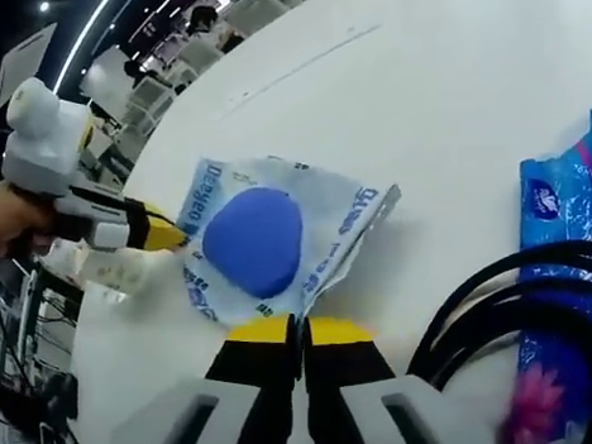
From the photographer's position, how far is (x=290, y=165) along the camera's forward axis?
7.29 inches

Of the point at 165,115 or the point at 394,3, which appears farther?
the point at 165,115

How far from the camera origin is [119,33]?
3.331 metres

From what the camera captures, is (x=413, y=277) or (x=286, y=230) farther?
(x=286, y=230)

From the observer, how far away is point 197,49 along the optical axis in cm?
197.5

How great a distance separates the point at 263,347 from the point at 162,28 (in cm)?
376.1

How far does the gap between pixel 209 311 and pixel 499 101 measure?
0.831ft

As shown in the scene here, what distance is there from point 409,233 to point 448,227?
0.022 metres

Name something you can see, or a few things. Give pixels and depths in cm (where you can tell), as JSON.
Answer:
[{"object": "blue printed packet", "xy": [591, 199]}, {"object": "white desk", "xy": [458, 66], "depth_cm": 16.4}]

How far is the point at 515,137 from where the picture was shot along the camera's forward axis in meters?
0.113

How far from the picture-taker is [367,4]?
0.345 meters

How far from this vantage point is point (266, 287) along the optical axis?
0.516 feet

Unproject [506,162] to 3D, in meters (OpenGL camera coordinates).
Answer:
(0.118, 0.030, -0.112)

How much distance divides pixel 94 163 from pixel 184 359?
588.8cm

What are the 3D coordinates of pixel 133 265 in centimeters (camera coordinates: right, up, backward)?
(-18.5, -5.3, -26.3)

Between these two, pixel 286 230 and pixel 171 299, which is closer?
pixel 286 230

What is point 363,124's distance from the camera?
0.198 meters

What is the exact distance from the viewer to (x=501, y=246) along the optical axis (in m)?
0.099
